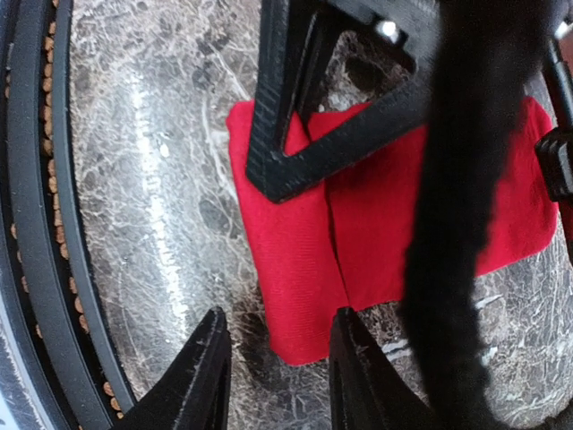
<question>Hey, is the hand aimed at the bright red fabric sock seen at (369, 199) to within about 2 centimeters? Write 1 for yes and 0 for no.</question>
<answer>0</answer>
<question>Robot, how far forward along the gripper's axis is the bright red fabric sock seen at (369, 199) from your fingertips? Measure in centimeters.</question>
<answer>4.8 centimeters.</answer>
